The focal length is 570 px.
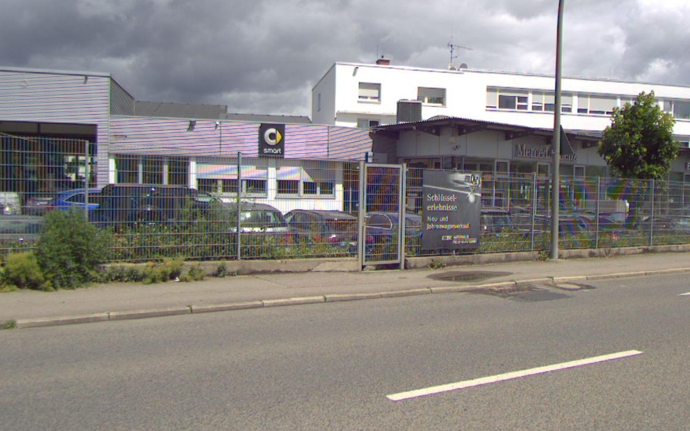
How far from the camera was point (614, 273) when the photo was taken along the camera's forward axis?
39.3 feet

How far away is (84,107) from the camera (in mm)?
26614

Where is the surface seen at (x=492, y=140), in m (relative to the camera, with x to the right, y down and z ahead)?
(7.80, -3.80, 30.10)

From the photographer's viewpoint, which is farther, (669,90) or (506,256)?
(669,90)

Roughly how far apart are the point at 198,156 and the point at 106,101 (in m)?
4.77

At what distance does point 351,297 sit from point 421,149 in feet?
72.2

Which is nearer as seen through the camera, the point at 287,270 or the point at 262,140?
the point at 287,270

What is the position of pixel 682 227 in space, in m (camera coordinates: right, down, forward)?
(10.70, 0.35, 18.01)

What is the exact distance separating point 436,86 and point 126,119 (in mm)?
24463

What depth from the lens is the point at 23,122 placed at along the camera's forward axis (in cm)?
3233

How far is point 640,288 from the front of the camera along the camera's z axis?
10.0 m

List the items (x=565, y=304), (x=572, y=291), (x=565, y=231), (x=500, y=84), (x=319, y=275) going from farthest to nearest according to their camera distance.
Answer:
(x=500, y=84) > (x=565, y=231) > (x=319, y=275) > (x=572, y=291) > (x=565, y=304)

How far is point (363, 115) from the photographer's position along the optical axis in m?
42.5

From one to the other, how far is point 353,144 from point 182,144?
856 cm

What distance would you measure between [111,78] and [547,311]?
85.8ft

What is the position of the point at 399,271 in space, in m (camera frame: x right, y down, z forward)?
(1.04, 1.03, 10.99)

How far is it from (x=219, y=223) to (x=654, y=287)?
7822 millimetres

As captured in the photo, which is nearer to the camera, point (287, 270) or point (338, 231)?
point (287, 270)

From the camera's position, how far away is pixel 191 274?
32.2ft

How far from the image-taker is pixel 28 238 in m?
9.30

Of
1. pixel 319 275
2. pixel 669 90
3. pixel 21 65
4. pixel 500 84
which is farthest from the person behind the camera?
pixel 669 90

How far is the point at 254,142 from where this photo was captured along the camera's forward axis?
28.2 meters

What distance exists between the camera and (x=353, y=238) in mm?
11719
